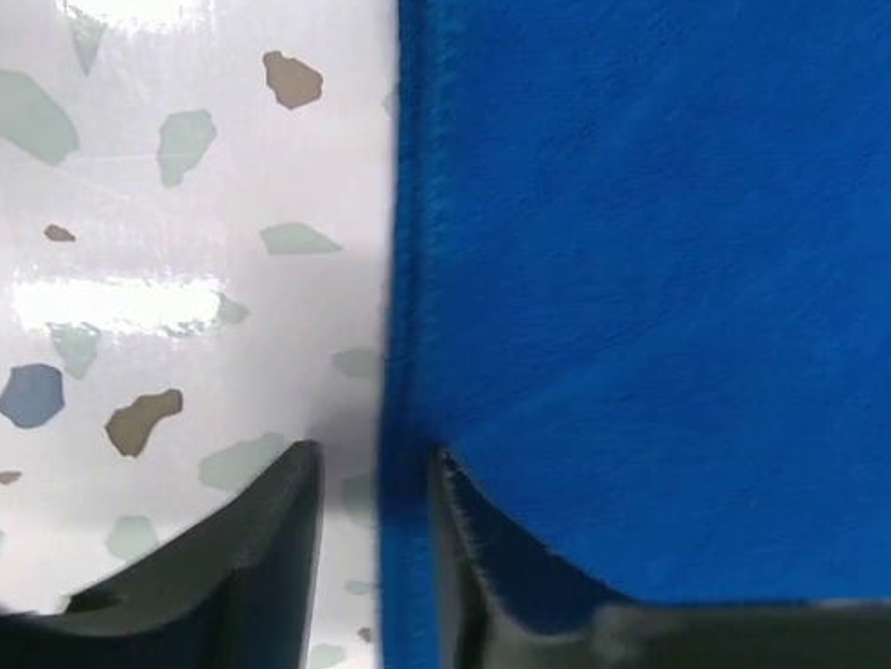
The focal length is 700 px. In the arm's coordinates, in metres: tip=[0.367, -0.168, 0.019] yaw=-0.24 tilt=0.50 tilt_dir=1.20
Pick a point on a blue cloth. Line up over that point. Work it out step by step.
Blue cloth: pixel (683, 299)
Where the gripper would land: (370, 446)
Offset right in the image ≈ 0.064 m
Offset up in the image ≈ 0.033 m
Image right, in the arm's axes = (cos(yaw), sin(yaw)) = (cos(-0.24), sin(-0.24)) = (0.971, -0.238)
Image up, in the arm's axes = (-sin(yaw), cos(yaw)) = (0.238, 0.971)
Move = offset right × image right + offset up × image up = 0.064 × (0.971, -0.238) + 0.033 × (0.238, 0.971) = (0.070, 0.017) m
Target = tip + move = (0.367, -0.168) + (0.070, 0.017) = (0.437, -0.151) m
Length of the move = √(0.070² + 0.017²) = 0.072 m
Lined up to begin with (within 0.02 m)? 0.072 ≥ 0.02, so no
